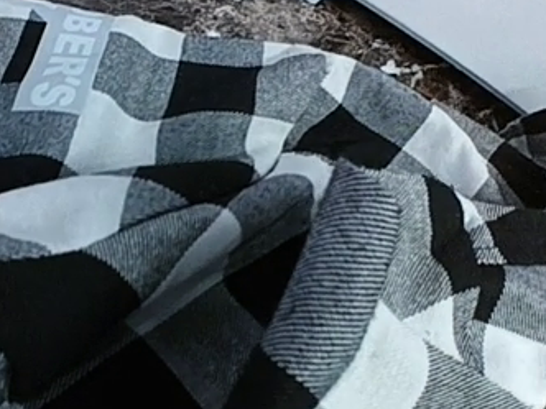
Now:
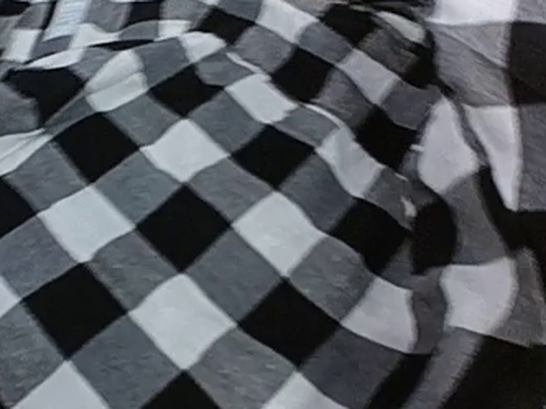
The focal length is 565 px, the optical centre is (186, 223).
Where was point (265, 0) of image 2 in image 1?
[430, 115]
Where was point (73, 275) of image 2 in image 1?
out of view
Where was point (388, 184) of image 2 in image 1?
out of view
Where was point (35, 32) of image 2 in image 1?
out of view
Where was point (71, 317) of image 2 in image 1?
out of view
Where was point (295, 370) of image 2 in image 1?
out of view
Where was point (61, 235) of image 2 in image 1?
out of view
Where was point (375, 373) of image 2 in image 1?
out of view
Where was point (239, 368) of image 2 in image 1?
out of view
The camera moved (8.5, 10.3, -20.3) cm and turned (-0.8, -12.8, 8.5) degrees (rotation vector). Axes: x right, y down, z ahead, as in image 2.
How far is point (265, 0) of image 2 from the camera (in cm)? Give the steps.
Same point in image 1: (430, 115)
Lens distortion: too large to triangulate
Estimated depth ≈ 40.1 cm
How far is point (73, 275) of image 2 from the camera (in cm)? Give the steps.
Same point in image 1: out of view, so can't triangulate
Estimated depth ≈ 28.9 cm
